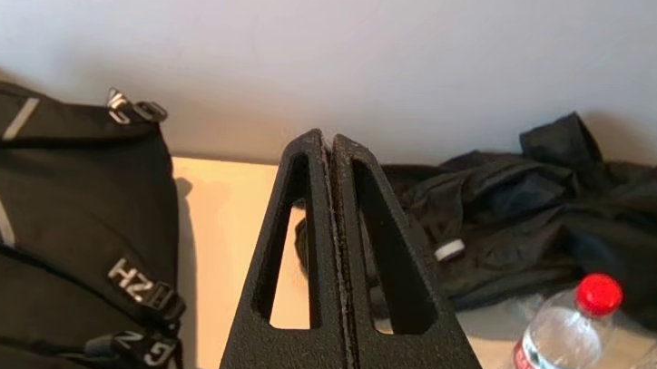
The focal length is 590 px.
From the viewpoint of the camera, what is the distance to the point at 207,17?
66.0 cm

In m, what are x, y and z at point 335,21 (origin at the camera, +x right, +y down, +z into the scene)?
(0.006, -0.183, 0.657)

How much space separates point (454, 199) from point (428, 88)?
0.454 ft

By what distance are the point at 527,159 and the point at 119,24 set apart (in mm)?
507

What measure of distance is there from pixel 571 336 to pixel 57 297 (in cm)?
44.2

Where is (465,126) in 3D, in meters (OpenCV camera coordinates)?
(0.172, -0.075, 0.769)

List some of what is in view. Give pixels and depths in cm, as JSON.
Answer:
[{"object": "pale desk", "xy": [220, 236], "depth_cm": 75.1}, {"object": "crumpled black bag", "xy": [569, 218], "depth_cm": 64.0}, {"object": "red-capped bottle", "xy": [561, 349], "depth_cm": 54.7}]

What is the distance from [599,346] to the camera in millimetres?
534

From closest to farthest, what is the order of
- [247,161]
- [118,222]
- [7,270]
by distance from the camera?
[7,270]
[118,222]
[247,161]

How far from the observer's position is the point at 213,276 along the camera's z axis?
71.1 centimetres

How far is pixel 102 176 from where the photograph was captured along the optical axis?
22.28 inches

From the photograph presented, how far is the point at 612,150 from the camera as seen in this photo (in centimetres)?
78.8

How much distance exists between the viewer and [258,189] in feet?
2.629

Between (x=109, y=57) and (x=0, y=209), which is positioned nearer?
(x=0, y=209)

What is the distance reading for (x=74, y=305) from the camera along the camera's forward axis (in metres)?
0.476

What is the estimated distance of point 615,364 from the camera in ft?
2.253

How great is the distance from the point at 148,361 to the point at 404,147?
1.470 feet

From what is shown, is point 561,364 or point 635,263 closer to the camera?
point 561,364
